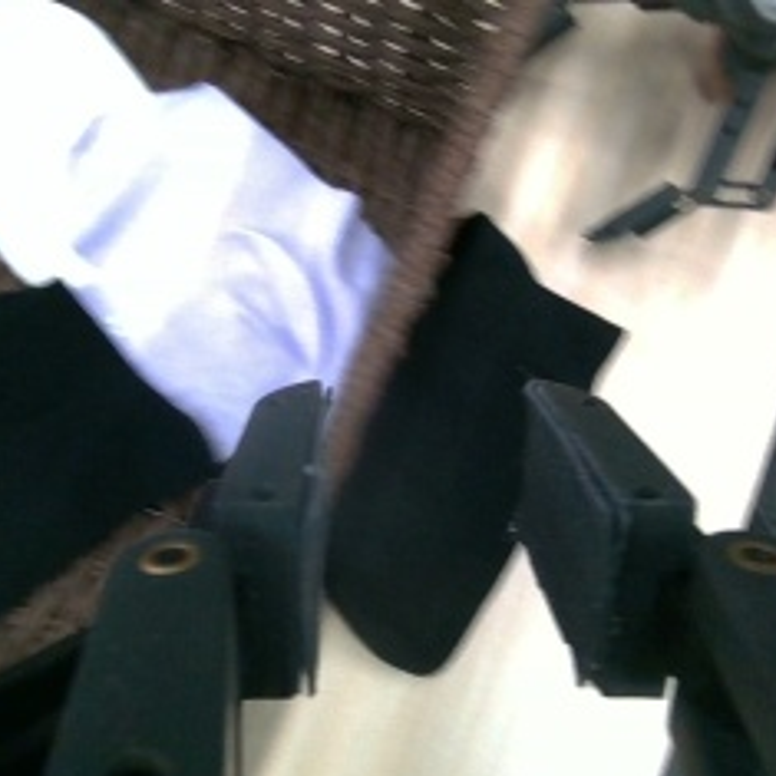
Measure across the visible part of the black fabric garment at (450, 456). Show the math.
Actual size ≈ 15.7 cm
Endpoints: (360, 636), (537, 286)
Size in the image = √((537 - 360)² + (636 - 286)²) = 392 px
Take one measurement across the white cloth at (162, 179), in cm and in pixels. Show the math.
Actual size ≈ 9.5 cm
Endpoints: (66, 285), (233, 103)
Size in the image = √((233 - 66)² + (285 - 103)²) = 247 px
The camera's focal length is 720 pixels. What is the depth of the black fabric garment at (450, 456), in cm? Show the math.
Depth = focal length × actual size / size in the image = 720 × 15.7 / 392 = 28.8 cm
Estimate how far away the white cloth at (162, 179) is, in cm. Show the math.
Depth = focal length × actual size / size in the image = 720 × 9.5 / 247 = 27.7 cm
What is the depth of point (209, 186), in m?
0.27
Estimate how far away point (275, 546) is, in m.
0.07
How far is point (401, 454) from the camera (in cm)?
28.3
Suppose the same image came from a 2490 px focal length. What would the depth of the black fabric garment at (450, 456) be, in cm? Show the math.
Depth = focal length × actual size / size in the image = 2490 × 15.7 / 392 = 99.7 cm
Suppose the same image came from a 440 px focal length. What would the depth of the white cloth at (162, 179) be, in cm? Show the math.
Depth = focal length × actual size / size in the image = 440 × 9.5 / 247 = 16.9 cm
